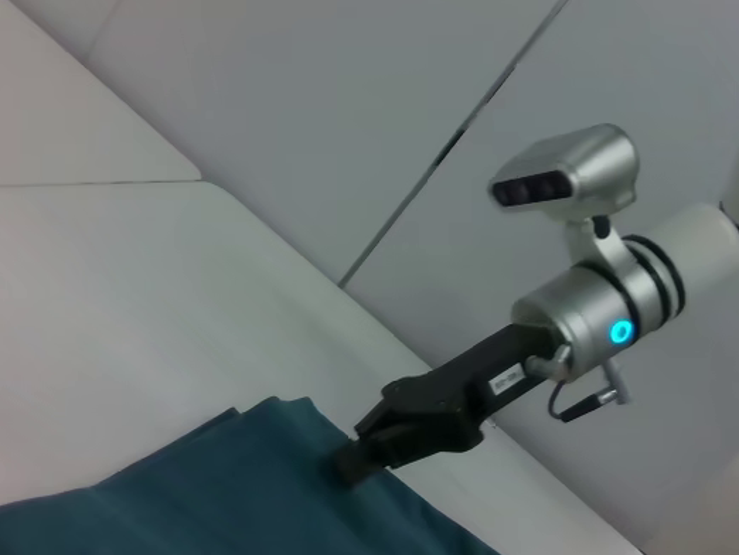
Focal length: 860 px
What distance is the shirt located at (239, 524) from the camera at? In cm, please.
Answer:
Estimated at 43.8 cm.
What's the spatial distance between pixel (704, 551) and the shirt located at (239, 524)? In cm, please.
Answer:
I'd say 224.1 cm.
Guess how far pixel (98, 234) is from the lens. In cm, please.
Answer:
Pixel (98, 234) sits about 62.3 cm away.
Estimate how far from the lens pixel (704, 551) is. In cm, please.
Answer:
It's about 237.2 cm away.
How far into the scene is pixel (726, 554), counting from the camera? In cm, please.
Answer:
235.3 cm.
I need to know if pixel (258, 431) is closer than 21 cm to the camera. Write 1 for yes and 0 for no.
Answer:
0
